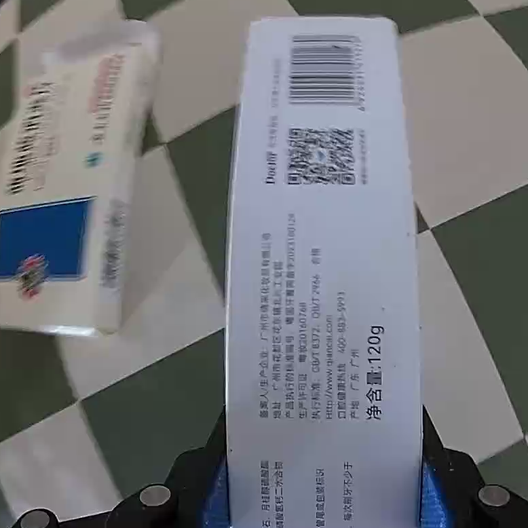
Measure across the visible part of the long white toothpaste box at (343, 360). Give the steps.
Actual span ≈ 4.8 cm
Edges: (224, 361), (420, 360)
Span in the image = sqrt((420 - 224)^2 + (361 - 360)^2) = 196 px
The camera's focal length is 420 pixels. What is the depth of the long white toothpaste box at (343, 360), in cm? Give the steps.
Distance from the camera = focal length * actual span / span in the image = 420 * 4.8 / 196 = 10.3 cm
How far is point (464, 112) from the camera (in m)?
0.14
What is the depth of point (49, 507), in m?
0.14
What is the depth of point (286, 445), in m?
0.10
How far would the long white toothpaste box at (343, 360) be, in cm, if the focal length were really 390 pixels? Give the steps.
Distance from the camera = focal length * actual span / span in the image = 390 * 4.8 / 196 = 9.6 cm
